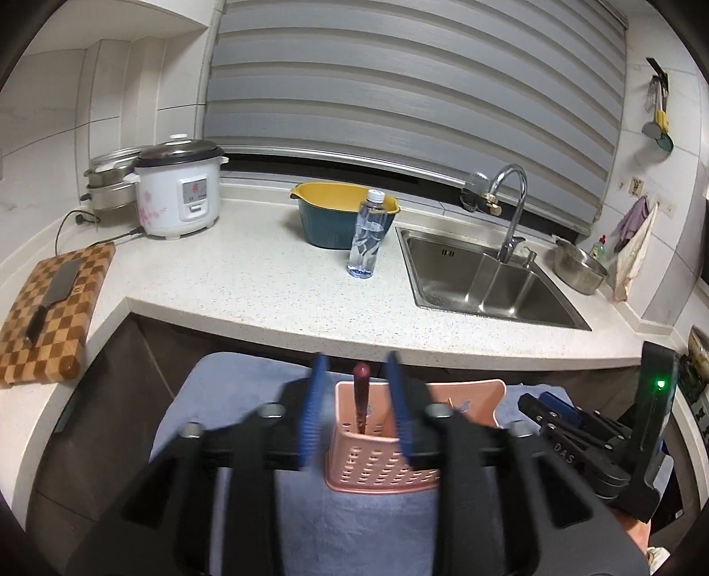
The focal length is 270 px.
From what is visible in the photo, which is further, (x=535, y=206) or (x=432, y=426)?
(x=535, y=206)

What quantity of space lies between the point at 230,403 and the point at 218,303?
0.566 ft

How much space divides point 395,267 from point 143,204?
64.0 centimetres

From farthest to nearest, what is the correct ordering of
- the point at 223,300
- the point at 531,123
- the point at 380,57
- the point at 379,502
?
the point at 531,123 → the point at 380,57 → the point at 223,300 → the point at 379,502

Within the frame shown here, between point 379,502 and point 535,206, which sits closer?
point 379,502

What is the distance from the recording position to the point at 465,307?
36.06 inches

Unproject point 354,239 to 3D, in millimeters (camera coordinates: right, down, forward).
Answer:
(-1, -95, 534)

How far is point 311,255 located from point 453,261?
51.2cm

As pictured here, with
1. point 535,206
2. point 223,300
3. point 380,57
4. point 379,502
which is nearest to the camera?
point 379,502

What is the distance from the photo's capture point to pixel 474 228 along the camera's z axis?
0.898m

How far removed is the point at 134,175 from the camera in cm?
44.9

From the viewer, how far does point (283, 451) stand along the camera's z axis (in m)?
0.061

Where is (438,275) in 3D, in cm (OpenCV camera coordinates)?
(28.5, -4.2, 90.7)

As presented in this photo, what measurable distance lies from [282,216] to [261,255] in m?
0.241

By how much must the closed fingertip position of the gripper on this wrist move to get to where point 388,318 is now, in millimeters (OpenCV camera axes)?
(59, 19, 340)

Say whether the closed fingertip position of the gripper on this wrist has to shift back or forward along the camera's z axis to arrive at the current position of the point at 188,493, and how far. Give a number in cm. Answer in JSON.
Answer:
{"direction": "back", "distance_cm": 8.8}

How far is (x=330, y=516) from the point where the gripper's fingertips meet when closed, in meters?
0.247

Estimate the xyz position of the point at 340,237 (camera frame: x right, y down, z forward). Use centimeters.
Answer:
(-3.3, -11.6, 62.2)

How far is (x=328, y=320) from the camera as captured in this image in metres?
0.441

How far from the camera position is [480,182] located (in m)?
0.625

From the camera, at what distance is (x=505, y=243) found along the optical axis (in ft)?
2.643

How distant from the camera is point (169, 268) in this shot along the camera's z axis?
476 mm

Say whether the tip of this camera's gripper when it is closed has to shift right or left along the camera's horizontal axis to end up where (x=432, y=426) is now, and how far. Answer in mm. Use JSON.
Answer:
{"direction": "right", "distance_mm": 23}

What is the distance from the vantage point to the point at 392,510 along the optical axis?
0.793 feet

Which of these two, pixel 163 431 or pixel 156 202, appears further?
pixel 156 202

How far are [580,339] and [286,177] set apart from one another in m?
1.049

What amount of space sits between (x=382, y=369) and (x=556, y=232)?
1.088m
